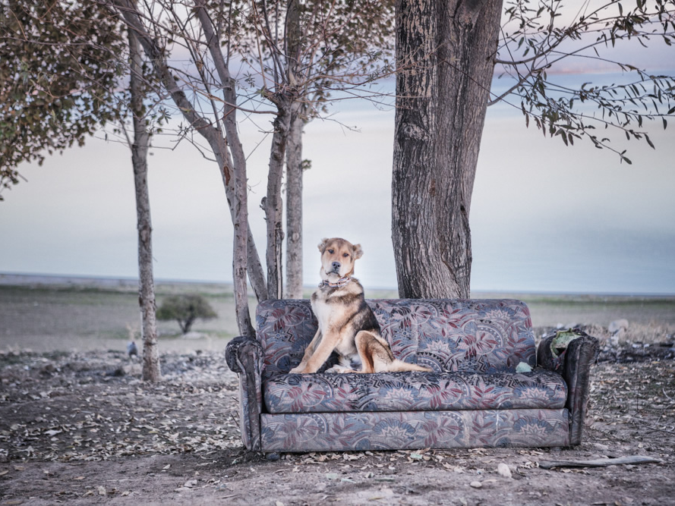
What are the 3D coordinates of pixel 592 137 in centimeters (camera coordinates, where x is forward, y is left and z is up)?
(526, -213, 97)

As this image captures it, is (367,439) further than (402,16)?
No

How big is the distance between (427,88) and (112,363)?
725 cm

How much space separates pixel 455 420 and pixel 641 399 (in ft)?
9.81

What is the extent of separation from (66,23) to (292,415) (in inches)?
221

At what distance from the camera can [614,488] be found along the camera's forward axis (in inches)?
149

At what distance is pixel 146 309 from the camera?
7841 millimetres

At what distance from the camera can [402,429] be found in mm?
4412

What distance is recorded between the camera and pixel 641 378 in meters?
7.14

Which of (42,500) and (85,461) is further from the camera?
(85,461)

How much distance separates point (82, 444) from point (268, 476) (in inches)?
83.8

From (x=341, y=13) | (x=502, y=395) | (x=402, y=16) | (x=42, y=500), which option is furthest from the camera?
(x=341, y=13)

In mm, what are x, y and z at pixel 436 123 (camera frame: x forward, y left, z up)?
(6149, -974, 1272)

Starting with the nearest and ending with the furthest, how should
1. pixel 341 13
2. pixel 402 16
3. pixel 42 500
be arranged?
1. pixel 42 500
2. pixel 402 16
3. pixel 341 13

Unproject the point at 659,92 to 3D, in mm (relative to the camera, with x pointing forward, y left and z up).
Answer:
(5430, -2781, 1384)

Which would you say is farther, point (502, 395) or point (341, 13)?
point (341, 13)

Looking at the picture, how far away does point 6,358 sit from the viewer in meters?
11.5

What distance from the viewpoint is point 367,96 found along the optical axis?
5.36 meters

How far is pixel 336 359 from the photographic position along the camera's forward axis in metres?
5.02

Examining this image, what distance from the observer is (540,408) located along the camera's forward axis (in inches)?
178

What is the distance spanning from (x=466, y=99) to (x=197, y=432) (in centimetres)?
414

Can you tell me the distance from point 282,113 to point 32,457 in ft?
11.4

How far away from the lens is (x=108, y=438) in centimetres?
554
